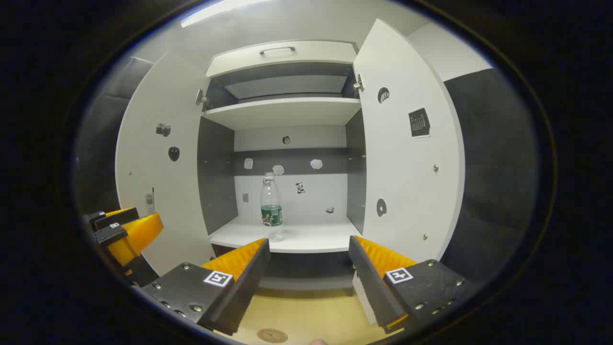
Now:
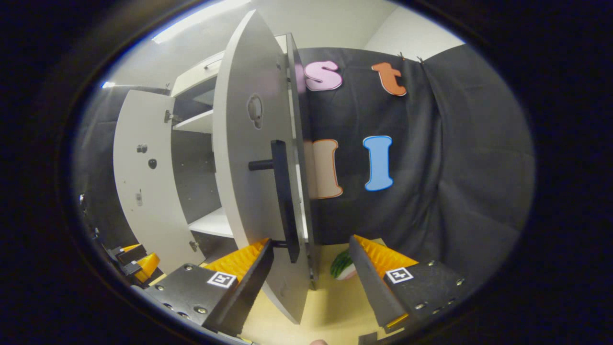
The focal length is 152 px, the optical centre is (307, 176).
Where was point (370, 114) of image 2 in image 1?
hidden
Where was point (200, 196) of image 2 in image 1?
[219, 203]
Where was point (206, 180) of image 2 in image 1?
[225, 184]
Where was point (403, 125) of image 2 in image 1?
hidden
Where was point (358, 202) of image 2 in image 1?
hidden
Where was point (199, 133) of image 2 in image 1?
[225, 128]
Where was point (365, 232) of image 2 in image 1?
hidden
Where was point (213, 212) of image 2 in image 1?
[231, 221]
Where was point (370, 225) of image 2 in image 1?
hidden
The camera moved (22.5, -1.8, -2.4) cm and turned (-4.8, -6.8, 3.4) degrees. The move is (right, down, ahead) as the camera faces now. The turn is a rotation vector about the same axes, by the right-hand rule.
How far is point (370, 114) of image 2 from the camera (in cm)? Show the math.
Match in image 1: hidden, so can't triangulate
Depth ≈ 60.8 cm
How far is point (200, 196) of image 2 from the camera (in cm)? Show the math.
Match in image 1: (219, 203)
Lens distortion: too large to triangulate
Depth ≈ 56.3 cm
